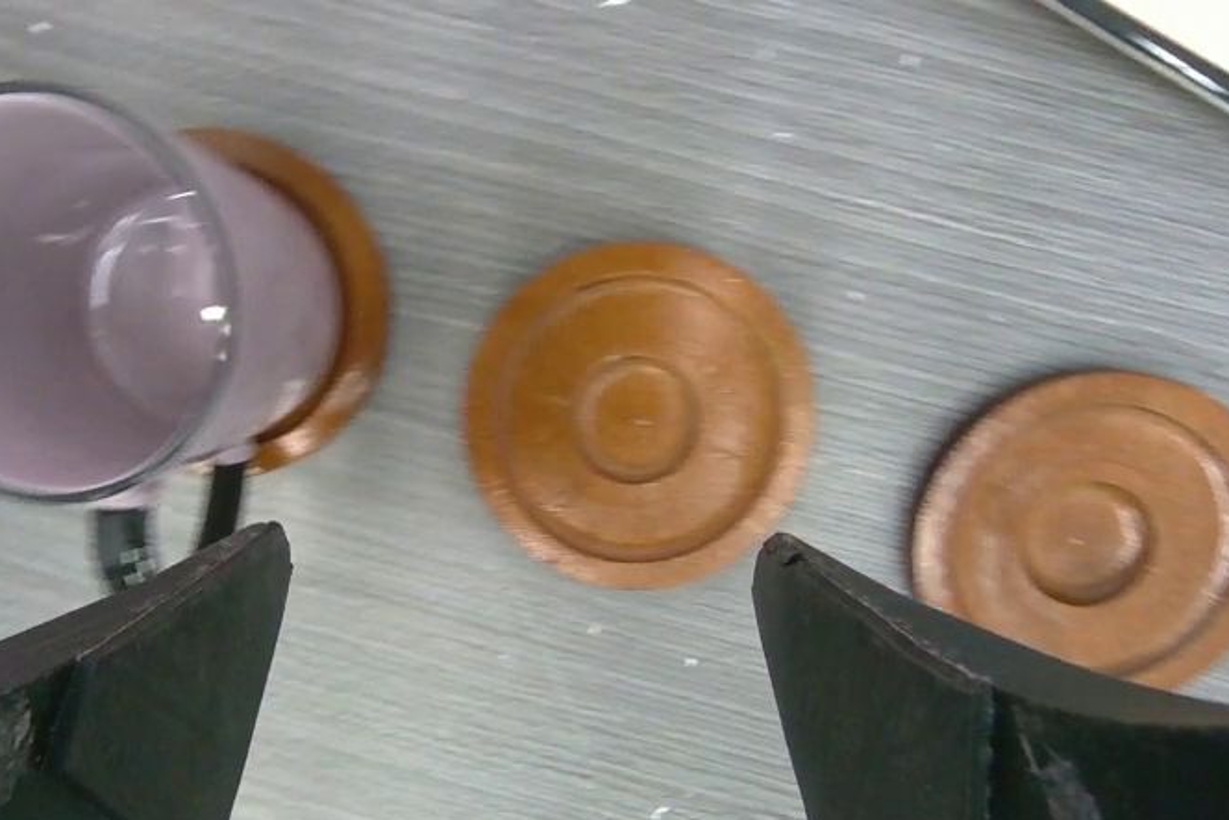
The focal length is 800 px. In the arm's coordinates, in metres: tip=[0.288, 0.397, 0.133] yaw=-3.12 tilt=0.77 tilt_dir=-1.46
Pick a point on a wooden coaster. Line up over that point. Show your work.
Wooden coaster: pixel (1100, 509)
Spot straight below the gripper: (551, 474)
Offset right in the image ≈ 0.173 m
Offset up in the image ≈ -0.010 m
Image right, in the arm's axes = (cos(yaw), sin(yaw)) = (cos(-3.12), sin(-3.12)) = (-1.000, -0.022)
Image up, in the arm's axes = (-sin(yaw), cos(yaw)) = (0.022, -1.000)
Move = offset right × image right + offset up × image up = 0.173 × (-1.000, -0.022) + (-0.010) × (0.022, -1.000) = (-0.173, 0.006) m
New position = tip + move = (0.288, 0.397) + (-0.173, 0.006) = (0.115, 0.403) m
Length of the move = √((-0.173)² + 0.006²) = 0.173 m
Lined up already (within 0.02 m)? 0.173 ≥ 0.02, so no
